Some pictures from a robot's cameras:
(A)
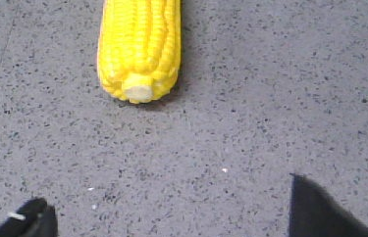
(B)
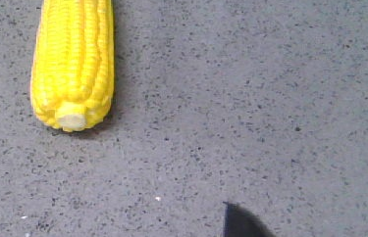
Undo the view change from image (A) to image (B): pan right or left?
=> left
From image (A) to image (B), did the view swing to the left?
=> no
